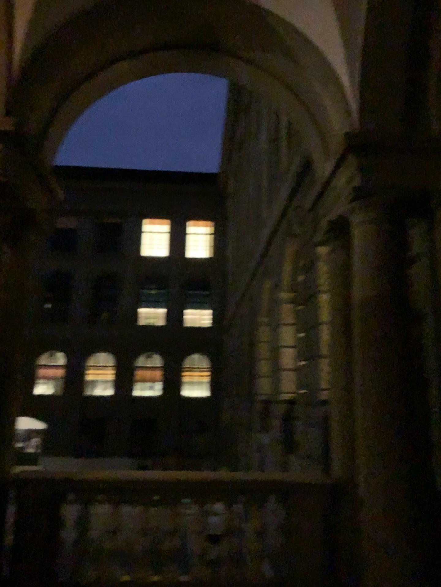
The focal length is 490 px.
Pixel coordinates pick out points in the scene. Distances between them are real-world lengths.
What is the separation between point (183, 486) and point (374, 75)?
11.4 feet

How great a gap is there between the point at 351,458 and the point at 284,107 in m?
3.31

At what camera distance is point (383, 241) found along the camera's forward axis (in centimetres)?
365

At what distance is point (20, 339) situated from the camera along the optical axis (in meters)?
4.17

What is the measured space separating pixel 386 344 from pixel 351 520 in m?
1.42

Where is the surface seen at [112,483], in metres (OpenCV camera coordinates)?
(-0.83, 1.52, 3.79)

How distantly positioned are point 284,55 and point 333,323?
7.69 ft

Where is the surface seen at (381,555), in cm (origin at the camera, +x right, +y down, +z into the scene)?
(102, 169, 310)

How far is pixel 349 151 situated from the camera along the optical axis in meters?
3.84

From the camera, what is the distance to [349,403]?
3773 millimetres

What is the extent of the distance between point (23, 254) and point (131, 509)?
228 centimetres

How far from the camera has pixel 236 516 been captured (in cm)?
388

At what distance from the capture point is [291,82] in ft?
14.7

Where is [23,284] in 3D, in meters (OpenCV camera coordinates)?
(-1.69, -0.02, 4.23)

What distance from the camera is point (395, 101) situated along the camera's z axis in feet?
12.4

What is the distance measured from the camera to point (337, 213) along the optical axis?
394cm

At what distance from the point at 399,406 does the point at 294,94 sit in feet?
9.67

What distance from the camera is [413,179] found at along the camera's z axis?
3.75 metres
